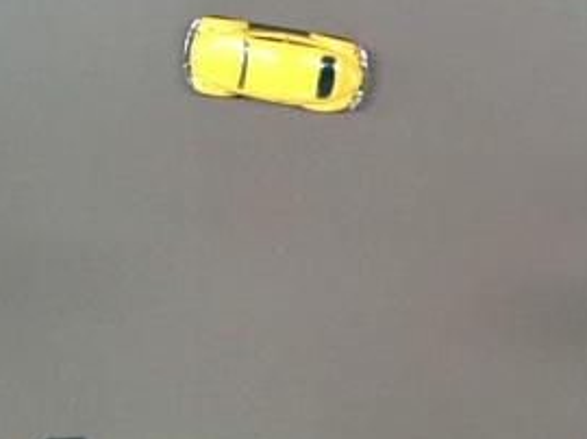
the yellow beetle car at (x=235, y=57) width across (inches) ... 1.8
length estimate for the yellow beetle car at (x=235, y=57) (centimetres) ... 11.0
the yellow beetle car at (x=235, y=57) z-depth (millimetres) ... 500
